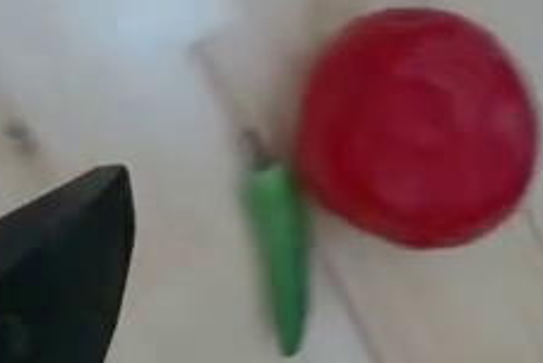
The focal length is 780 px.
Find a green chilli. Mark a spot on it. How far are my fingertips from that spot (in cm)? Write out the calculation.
Where the fingertips would meet: pixel (394, 202), depth ≈ 10.9 cm
Green chilli: pixel (279, 256), depth ≈ 22.9 cm
Forward = object depth - fingertip depth = 22.9 - 10.9 = 12.0 cm
Right of the fingertips ≈ -2.2 cm
Down from the fingertips ≈ 3.6 cm
Distance = √(forward² + right² + down²) = √(12.0² + (-2.2)² + 3.6²) = 12.7 cm
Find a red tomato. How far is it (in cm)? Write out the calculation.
Pixel: (419, 123)
Edges: (302, 104), (539, 152)
Size in the image = √((539 - 302)² + (152 - 104)²) = 242 px
Actual size ≈ 6.5 cm
Distance from the camera = focal length · actual size / size in the image = 780 · 6.5 / 242 = 21.0 cm
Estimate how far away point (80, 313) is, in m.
0.088
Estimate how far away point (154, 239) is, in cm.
22.2
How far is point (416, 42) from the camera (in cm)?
20.4
